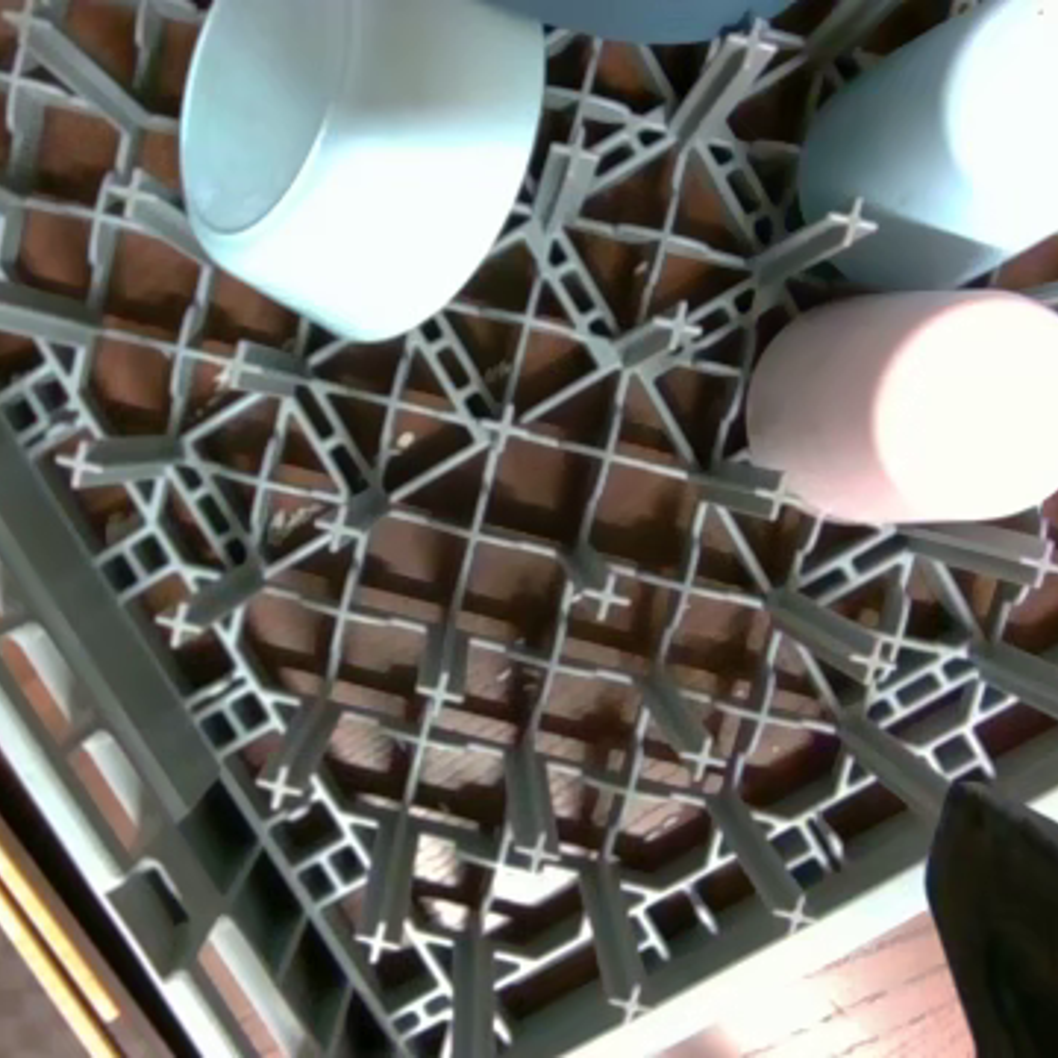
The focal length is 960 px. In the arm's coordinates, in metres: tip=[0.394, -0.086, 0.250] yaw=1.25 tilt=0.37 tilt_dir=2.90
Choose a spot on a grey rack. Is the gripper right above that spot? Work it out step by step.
Grey rack: pixel (486, 589)
Where the gripper would land: (472, 582)
Error right in the picture ≈ 0.005 m
Error up in the picture ≈ -0.003 m
Picture right, in the arm's axes = (cos(yaw), sin(yaw)) = (cos(1.25), sin(1.25)) = (0.315, 0.949)
Picture up, in the arm's axes = (-sin(yaw), cos(yaw)) = (-0.949, 0.315)
Move = error right × picture right + error up × picture up = 0.005 × (0.315, 0.949) + (-0.003) × (-0.949, 0.315) = (0.004, 0.004) m
Goal = tip + move = (0.394, -0.086) + (0.004, 0.004) = (0.398, -0.082) m
Distance to move = √(0.004² + 0.004²) = 0.006 m
Lined up (within 0.02 m)? 0.006 < 0.02, so yes
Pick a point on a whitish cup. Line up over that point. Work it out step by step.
Whitish cup: pixel (927, 398)
Where the gripper would land: (472, 582)
Error right in the picture ≈ 0.115 m
Error up in the picture ≈ 0.059 m
Picture right, in the arm's axes = (cos(yaw), sin(yaw)) = (cos(1.25), sin(1.25)) = (0.315, 0.949)
Picture up, in the arm's axes = (-sin(yaw), cos(yaw)) = (-0.949, 0.315)
Move = error right × picture right + error up × picture up = 0.115 × (0.315, 0.949) + 0.059 × (-0.949, 0.315) = (-0.020, 0.128) m
Goal = tip + move = (0.394, -0.086) + (-0.020, 0.128) = (0.374, 0.042) m
Distance to move = √((-0.020)² + 0.128²) = 0.130 m
Lined up already (within 0.02 m)? 0.130 ≥ 0.02, so no
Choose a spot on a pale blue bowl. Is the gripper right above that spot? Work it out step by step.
Pale blue bowl: pixel (354, 148)
Where the gripper would land: (472, 582)
Error right in the picture ≈ -0.028 m
Error up in the picture ≈ 0.117 m
Picture right, in the arm's axes = (cos(yaw), sin(yaw)) = (cos(1.25), sin(1.25)) = (0.315, 0.949)
Picture up, in the arm's axes = (-sin(yaw), cos(yaw)) = (-0.949, 0.315)
Move = error right × picture right + error up × picture up = -0.028 × (0.315, 0.949) + 0.117 × (-0.949, 0.315) = (-0.120, 0.010) m
Goal = tip + move = (0.394, -0.086) + (-0.120, 0.010) = (0.274, -0.076) m
Distance to move = √((-0.120)² + 0.010²) = 0.120 m
Lined up (within 0.02 m)? 0.120 ≥ 0.02, so no
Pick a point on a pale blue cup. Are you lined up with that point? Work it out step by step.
Pale blue cup: pixel (985, 119)
Where the gripper would land: (472, 582)
Error right in the picture ≈ 0.127 m
Error up in the picture ≈ 0.129 m
Picture right, in the arm's axes = (cos(yaw), sin(yaw)) = (cos(1.25), sin(1.25)) = (0.315, 0.949)
Picture up, in the arm's axes = (-sin(yaw), cos(yaw)) = (-0.949, 0.315)
Move = error right × picture right + error up × picture up = 0.127 × (0.315, 0.949) + 0.129 × (-0.949, 0.315) = (-0.082, 0.161) m
Goal = tip + move = (0.394, -0.086) + (-0.082, 0.161) = (0.312, 0.075) m
Distance to move = √((-0.082)² + 0.161²) = 0.181 m
Lined up (within 0.02 m)? 0.181 ≥ 0.02, so no
